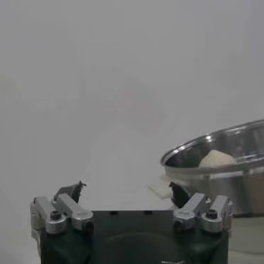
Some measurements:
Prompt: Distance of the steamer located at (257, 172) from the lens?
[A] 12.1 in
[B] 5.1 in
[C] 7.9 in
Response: A

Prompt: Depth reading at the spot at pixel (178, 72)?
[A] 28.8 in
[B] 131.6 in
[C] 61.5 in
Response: A

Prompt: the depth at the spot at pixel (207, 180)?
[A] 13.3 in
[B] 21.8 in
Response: A

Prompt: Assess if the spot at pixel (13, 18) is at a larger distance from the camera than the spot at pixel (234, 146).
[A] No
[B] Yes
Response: B

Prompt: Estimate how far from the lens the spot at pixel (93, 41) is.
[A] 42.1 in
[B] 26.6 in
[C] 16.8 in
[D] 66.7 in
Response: B

